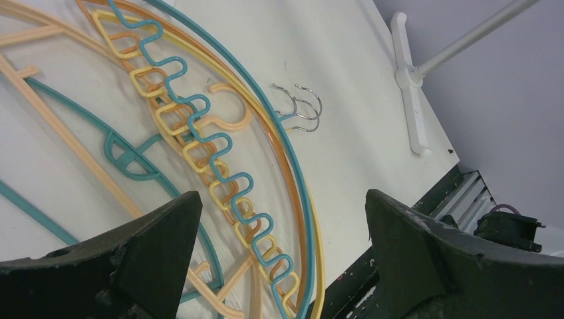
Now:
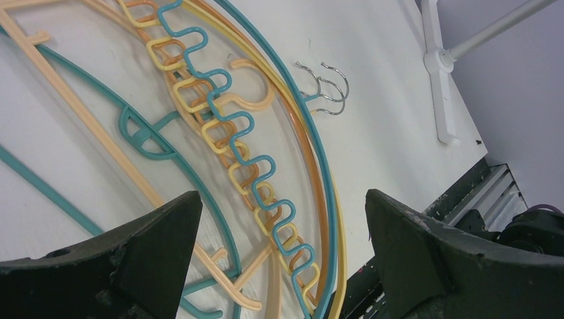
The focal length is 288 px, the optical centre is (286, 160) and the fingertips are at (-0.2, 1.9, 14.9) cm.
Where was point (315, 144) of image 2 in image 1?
[291, 159]
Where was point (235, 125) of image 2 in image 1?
[215, 146]
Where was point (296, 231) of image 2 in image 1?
[275, 242]
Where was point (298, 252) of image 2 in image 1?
[278, 262]
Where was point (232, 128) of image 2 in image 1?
[212, 148]
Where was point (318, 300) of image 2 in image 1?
[298, 307]
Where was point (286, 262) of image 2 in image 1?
[266, 272]
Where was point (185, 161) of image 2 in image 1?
[168, 181]
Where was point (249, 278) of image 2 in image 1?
[232, 289]
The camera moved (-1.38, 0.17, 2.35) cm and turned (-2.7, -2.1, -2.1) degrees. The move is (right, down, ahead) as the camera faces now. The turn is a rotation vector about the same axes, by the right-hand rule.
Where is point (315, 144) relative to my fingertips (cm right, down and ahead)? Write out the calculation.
Match in image 1: (291, 159)
Lens distortion: small
Without the rotation = (291, 159) rotated by (2.7, 2.1, 2.1) degrees = (302, 146)
Shift in x = 302 - 315 = -13 px
Pixels from centre = 302 - 286 = 16 px
Depth = (focal length * move right - pixels from centre * move ahead) / shift = (288 * (-1.38) - 16 * 2.35) / (-13) = (-397.44 - 37.6) / (-13) = -435.04 / (-13) = 33.5 cm
Right of the camera = (x - centre x) * depth / focal length = (315 - 286) * 33.5 / 288 = 3.4 cm
Down from the camera = (y - centre y) * depth / focal length = (144 - 160) * 33.5 / 288 = -1.9 cm
From the fingertips = (right, down, depth) - fingertips = (3.4, -1.9, 33.5) - (-0.2, 1.9, 14.9) = (3.6, -3.8, 18.6) cm
Between the fingers? no
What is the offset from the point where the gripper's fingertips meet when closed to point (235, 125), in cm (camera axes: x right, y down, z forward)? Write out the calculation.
Match in image 1: (215, 146)
Lens distortion: small
Without the rotation = (215, 146) rotated by (2.7, 2.1, 2.1) degrees = (227, 130)
Shift in x = 227 - 235 = -8 px, too small to triangulate
Depth ~ 30.0 cm
Right of the camera = (x - centre x) * depth / focal length = (235 - 286) * 30.0 / 288 = -5.3 cm
Down from the camera = (y - centre y) * depth / focal length = (125 - 160) * 30.0 / 288 = -3.6 cm
From the fingertips = (right, down, depth) - fingertips = (-5.3, -3.6, 30.0) - (-0.2, 1.9, 14.9) = (-5.1, -5.5, 15.1) cm
Between the fingers? no
